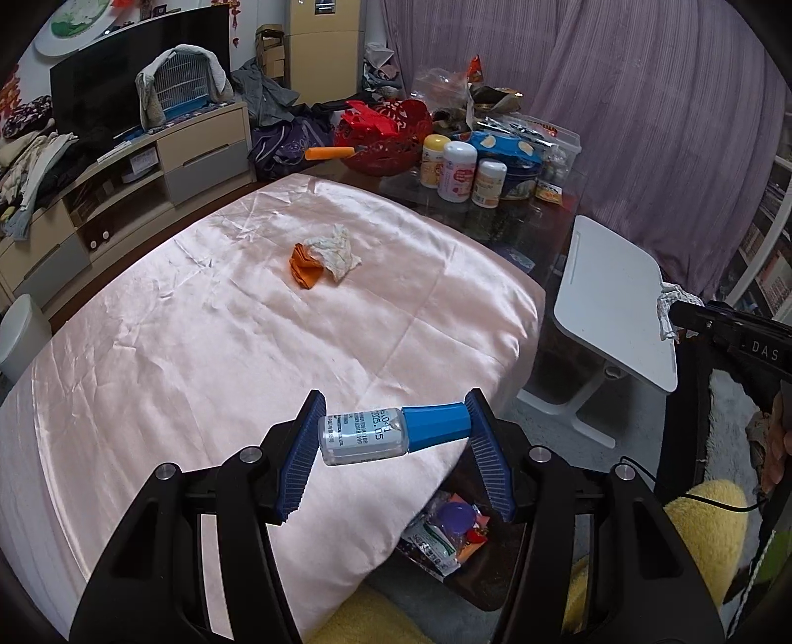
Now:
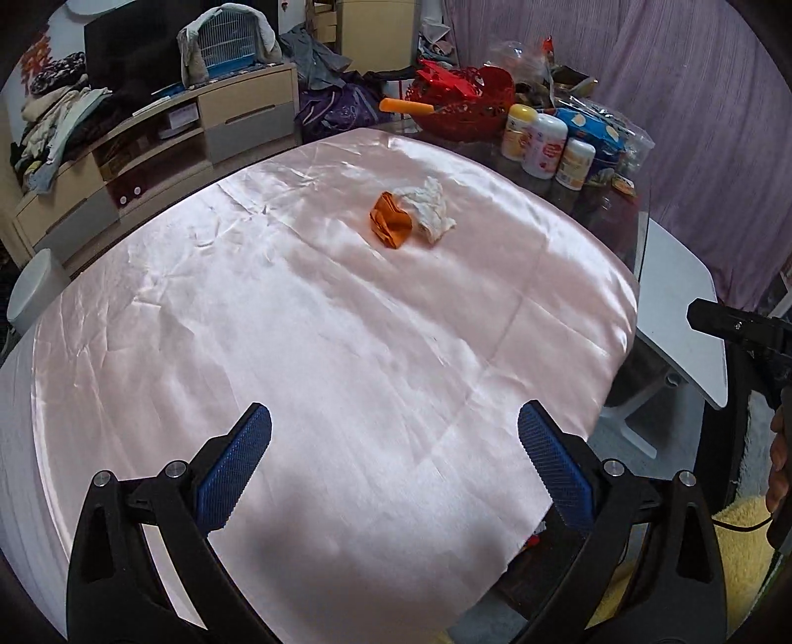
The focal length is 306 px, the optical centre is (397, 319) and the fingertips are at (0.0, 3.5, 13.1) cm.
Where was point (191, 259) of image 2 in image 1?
[156, 309]
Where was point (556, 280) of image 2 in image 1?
[450, 299]
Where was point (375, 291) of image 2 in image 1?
[291, 326]
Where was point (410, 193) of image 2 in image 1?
[316, 243]
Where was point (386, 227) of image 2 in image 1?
[300, 272]
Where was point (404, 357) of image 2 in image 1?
[310, 376]
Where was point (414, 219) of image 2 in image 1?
[321, 263]
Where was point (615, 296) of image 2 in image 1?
[510, 306]
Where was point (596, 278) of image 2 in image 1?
[491, 293]
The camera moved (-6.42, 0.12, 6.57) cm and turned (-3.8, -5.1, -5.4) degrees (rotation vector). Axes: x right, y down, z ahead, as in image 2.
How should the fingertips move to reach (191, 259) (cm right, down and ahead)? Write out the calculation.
In image 1: (156, 309)
Lens distortion: too large to triangulate
Depth by eye ≈ 26.1 cm
Right of the camera ≈ -21.4 cm
Down from the camera ≈ -6.2 cm
Offset = (right, down, depth) − fingertips = (-21.4, -6.2, 26.1) − (0.0, 3.5, 13.1) = (-21.4, -9.7, 13.0) cm
Would closing now pinch that exact spot? no
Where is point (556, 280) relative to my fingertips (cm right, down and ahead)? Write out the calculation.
In image 1: (450, 299)
Lens distortion: too large to triangulate
Depth by eye ≈ 26.9 cm
Right of the camera ≈ 15.6 cm
Down from the camera ≈ -3.8 cm
Offset = (right, down, depth) − fingertips = (15.6, -3.8, 26.9) − (0.0, 3.5, 13.1) = (15.6, -7.3, 13.8) cm
Would closing now pinch that exact spot? no
